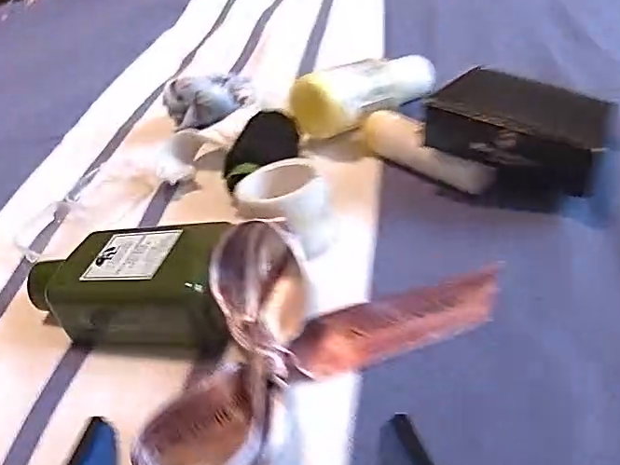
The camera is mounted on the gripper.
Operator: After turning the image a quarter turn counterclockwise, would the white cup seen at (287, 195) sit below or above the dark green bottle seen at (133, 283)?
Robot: Above
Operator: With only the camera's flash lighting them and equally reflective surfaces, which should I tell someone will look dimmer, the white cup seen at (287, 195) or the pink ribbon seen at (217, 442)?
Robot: The white cup
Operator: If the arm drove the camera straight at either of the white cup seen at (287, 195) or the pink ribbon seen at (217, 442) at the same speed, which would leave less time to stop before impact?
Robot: The pink ribbon
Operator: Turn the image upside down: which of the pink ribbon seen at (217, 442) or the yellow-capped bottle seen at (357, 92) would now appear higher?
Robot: The pink ribbon
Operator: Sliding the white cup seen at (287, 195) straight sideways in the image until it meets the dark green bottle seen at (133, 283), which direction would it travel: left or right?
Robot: Left
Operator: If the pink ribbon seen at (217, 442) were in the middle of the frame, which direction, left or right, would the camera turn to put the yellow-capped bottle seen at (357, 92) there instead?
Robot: Right
